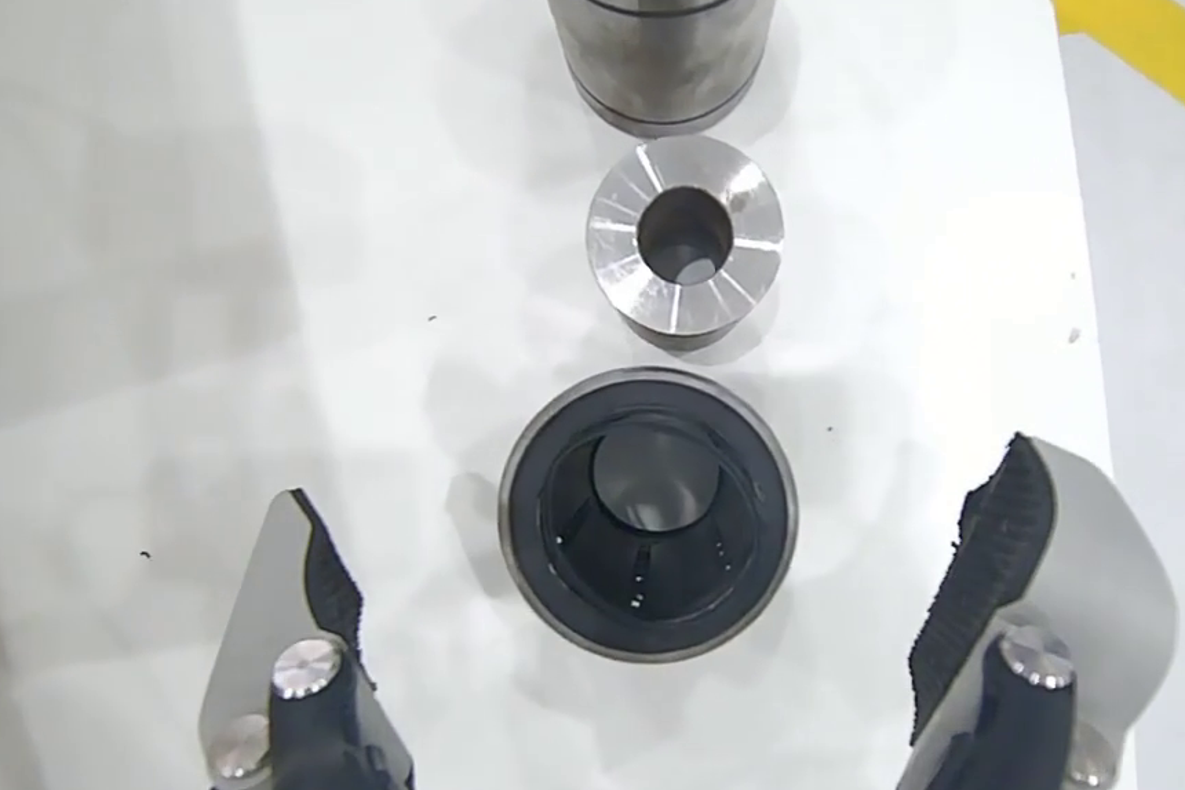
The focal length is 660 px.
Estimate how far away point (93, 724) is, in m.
0.188
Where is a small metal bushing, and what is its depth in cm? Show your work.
Position in the image: (682, 222)
Endpoints: (614, 307), (756, 165)
Size in the image = sqrt((756 - 614)^2 + (307 - 165)^2) = 201 px
Actual size: about 3.7 cm
Depth = focal length * actual size / size in the image = 660 * 3.7 / 201 = 12.1 cm
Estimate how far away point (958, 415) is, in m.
0.174
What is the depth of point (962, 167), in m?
0.168
